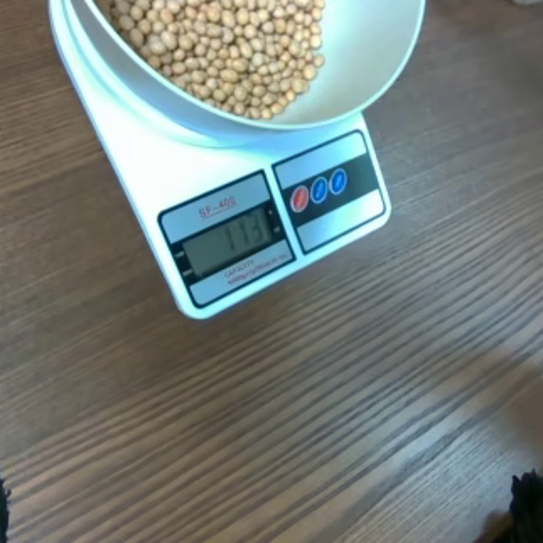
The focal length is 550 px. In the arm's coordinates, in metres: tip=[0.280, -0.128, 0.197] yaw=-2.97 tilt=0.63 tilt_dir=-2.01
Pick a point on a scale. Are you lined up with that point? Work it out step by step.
Scale: at (250, 204)
Going straight down, the gripper lands at: (117, 384)
Offset right in the image ≈ 0.066 m
Offset up in the image ≈ 0.099 m
Image right, in the arm's axes = (cos(yaw), sin(yaw)) = (cos(-2.97), sin(-2.97)) = (-0.985, -0.171)
Image up, in the arm's axes = (-sin(yaw), cos(yaw)) = (0.171, -0.985)
Move = offset right · image right + offset up · image up = 0.066 · (-0.985, -0.171) + 0.099 · (0.171, -0.985) = (-0.048, -0.109) m
New position = tip + move = (0.280, -0.128) + (-0.048, -0.109) = (0.232, -0.237) m
Length of the move = √((-0.048)² + (-0.109)²) = 0.119 m
Lined up (within 0.02 m)? 0.119 ≥ 0.02, so no
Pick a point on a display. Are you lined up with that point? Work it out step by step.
Display: at (221, 245)
Going straight down, the gripper lands at: (117, 384)
Offset right in the image ≈ 0.051 m
Offset up in the image ≈ 0.075 m
Image right, in the arm's axes = (cos(yaw), sin(yaw)) = (cos(-2.97), sin(-2.97)) = (-0.985, -0.171)
Image up, in the arm's axes = (-sin(yaw), cos(yaw)) = (0.171, -0.985)
Move = offset right · image right + offset up · image up = 0.051 · (-0.985, -0.171) + 0.075 · (0.171, -0.985) = (-0.037, -0.083) m
New position = tip + move = (0.280, -0.128) + (-0.037, -0.083) = (0.243, -0.211) m
Length of the move = √((-0.037)² + (-0.083)²) = 0.091 m
Lined up (within 0.02 m)? 0.091 ≥ 0.02, so no
